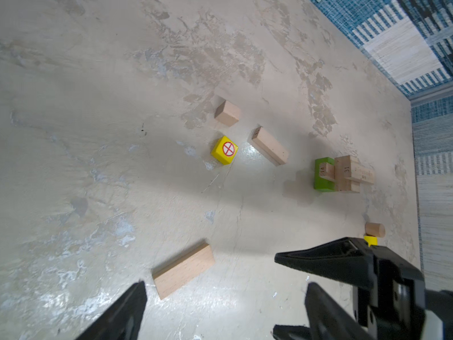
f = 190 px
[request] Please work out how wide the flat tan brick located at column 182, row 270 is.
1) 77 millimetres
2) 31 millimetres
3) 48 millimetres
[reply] 2
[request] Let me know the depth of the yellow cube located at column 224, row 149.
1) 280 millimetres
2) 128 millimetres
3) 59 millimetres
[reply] 1
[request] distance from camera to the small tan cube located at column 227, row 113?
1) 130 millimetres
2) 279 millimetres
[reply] 2
